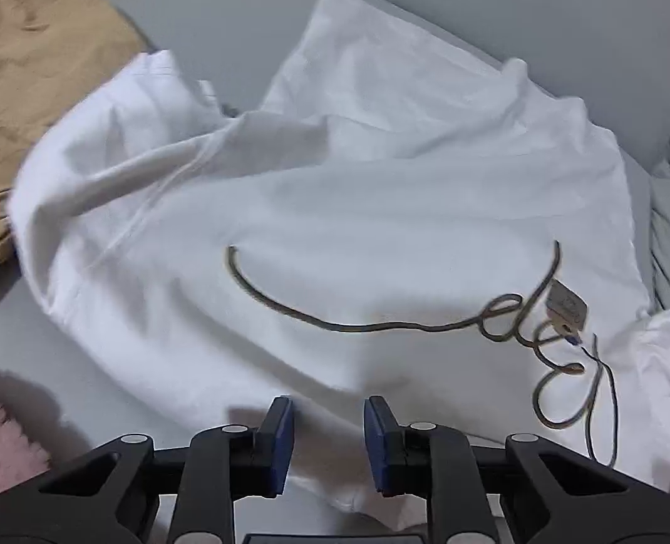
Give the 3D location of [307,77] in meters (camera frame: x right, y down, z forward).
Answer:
(-0.023, -0.161, 0.361)

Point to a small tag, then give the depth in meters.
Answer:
(562, 304), 0.326 meters

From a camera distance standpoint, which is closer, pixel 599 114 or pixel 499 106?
pixel 499 106

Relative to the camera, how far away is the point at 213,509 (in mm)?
67

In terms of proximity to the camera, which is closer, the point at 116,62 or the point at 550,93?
the point at 116,62

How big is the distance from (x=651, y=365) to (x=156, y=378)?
0.356 m

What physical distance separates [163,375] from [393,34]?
42.3 cm

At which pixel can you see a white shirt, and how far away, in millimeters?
[332, 208], 275 millimeters

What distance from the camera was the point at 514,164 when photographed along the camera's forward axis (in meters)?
0.409

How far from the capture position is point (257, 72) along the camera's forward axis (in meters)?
0.350

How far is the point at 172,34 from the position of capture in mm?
345

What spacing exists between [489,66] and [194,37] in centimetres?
33.6

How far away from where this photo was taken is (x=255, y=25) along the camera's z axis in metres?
0.387

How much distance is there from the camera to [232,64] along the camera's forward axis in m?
0.346

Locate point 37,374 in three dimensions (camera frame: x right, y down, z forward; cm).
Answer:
(-14.1, 4.7, 18.4)

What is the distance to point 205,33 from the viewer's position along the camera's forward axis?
1.178 feet

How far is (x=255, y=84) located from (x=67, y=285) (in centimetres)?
22.9

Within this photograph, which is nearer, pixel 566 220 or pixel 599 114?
pixel 566 220

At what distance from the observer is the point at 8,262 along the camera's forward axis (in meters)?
0.200
